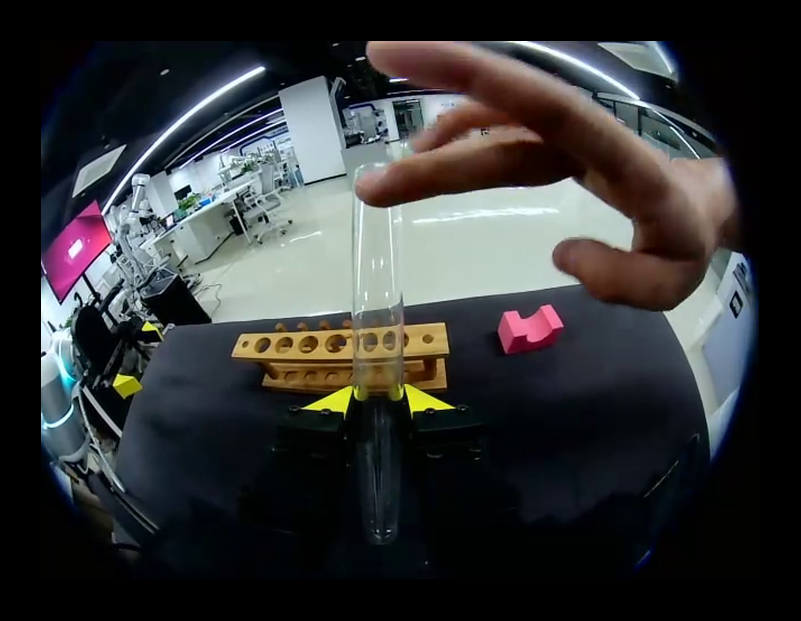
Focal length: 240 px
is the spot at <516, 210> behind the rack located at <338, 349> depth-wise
Yes.
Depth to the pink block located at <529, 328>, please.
The depth is 0.9 ft.
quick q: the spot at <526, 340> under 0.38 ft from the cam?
No.
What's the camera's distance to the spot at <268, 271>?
About 6.9 ft from the camera.
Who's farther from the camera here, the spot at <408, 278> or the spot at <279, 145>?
The spot at <279, 145> is deeper.
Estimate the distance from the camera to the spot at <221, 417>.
Its depth is about 0.8 ft.
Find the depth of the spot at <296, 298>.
It's about 5.7 ft away.
